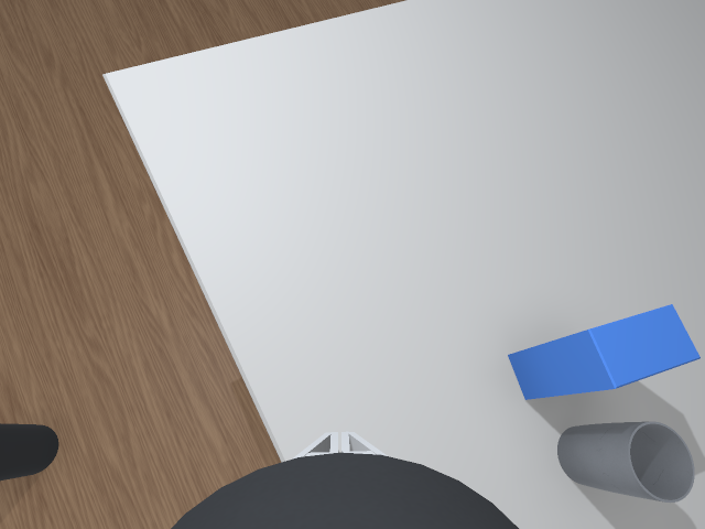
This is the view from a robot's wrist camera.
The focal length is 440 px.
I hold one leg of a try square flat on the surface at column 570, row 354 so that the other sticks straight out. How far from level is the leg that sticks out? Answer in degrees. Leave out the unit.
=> 0
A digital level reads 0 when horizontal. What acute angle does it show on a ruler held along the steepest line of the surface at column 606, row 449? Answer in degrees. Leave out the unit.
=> 89
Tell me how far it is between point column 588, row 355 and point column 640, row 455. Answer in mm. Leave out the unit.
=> 85
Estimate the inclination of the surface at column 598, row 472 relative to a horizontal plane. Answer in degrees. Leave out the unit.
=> 89
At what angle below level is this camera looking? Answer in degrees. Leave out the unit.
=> 67
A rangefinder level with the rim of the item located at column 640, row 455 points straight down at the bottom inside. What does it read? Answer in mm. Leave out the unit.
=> 56
